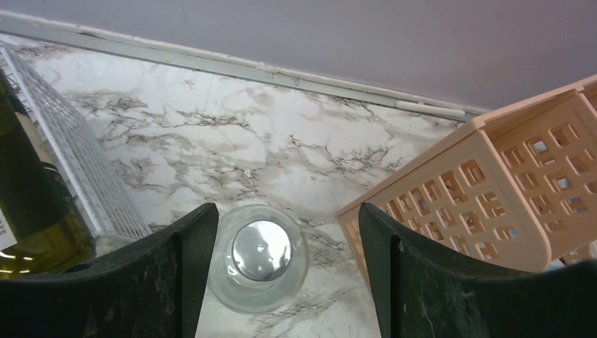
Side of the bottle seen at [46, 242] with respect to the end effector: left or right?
Looks like left.
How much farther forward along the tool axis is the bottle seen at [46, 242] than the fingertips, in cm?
Something like 1.4 centimeters.
